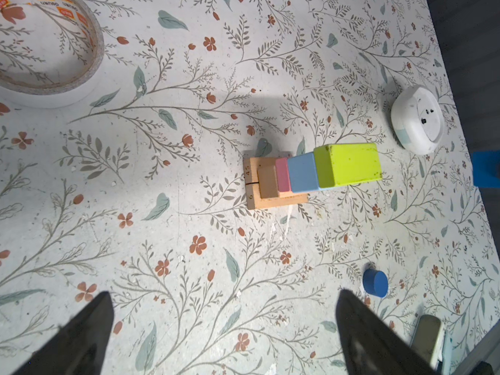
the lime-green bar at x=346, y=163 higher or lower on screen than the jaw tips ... higher
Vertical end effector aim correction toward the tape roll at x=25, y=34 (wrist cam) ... up
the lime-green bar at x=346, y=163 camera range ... 191 mm
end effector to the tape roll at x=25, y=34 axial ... 160 mm
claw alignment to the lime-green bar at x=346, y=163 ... right: 95 mm, up: 2 mm
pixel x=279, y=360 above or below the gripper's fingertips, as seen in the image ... below
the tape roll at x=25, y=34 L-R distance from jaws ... left: 155 mm
